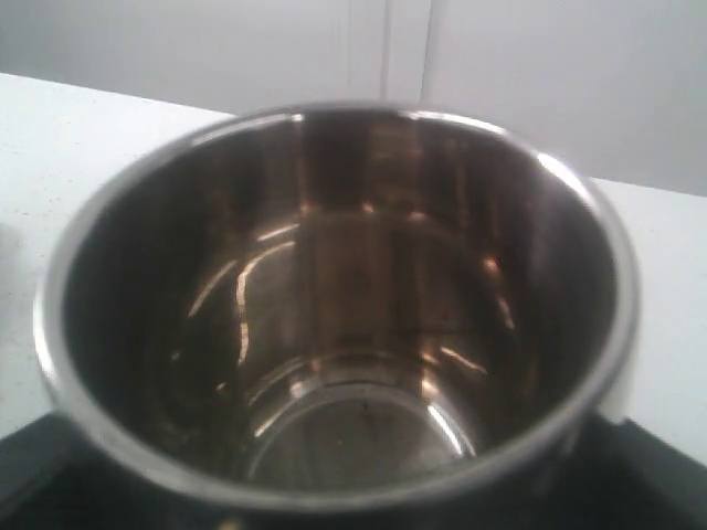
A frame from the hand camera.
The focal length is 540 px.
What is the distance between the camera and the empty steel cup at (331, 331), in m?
Around 0.155 metres.
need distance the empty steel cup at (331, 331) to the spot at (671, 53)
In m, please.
That's roughly 0.643 metres.
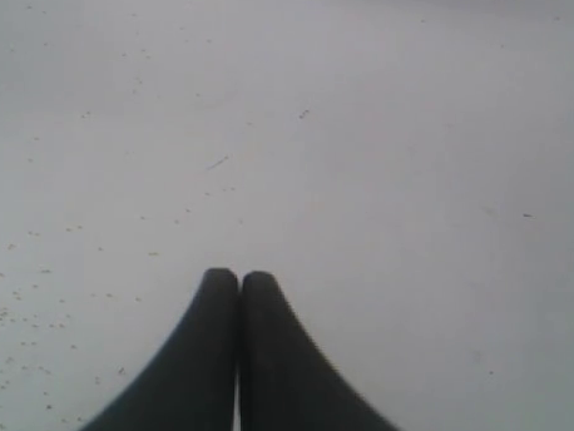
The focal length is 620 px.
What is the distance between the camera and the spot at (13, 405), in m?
Around 0.321 metres.
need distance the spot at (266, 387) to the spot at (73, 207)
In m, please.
That's roughly 0.296 metres.
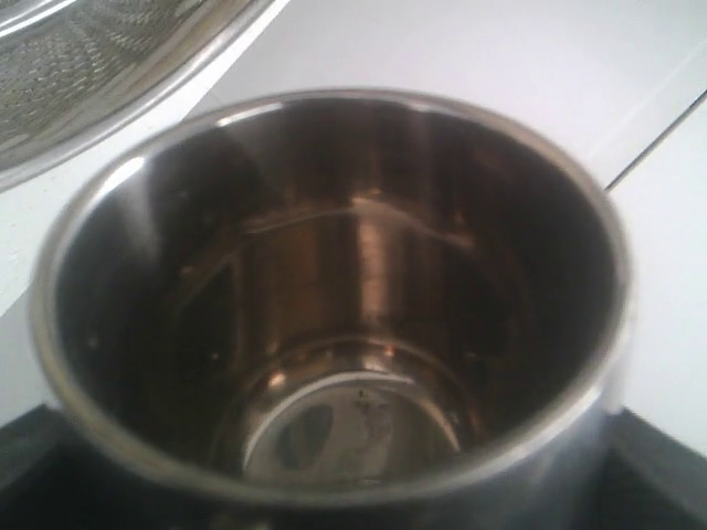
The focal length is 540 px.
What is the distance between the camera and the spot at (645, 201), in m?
Around 0.883 metres.
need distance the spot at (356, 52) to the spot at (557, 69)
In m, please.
That's roughly 0.318 metres.
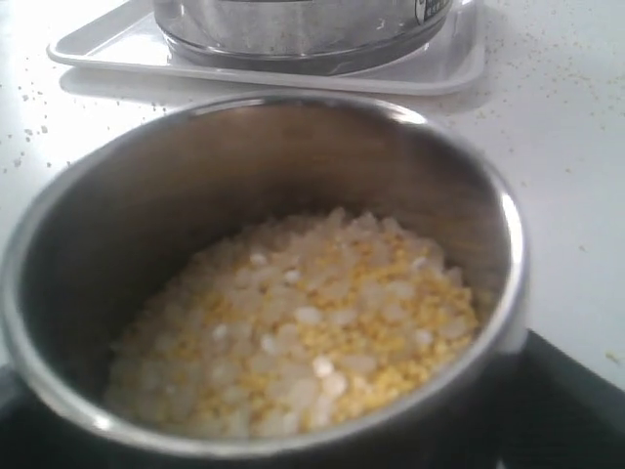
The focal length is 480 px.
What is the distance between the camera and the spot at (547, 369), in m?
Around 0.087 metres.
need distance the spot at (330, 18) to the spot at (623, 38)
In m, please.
That's roughly 0.177 metres.
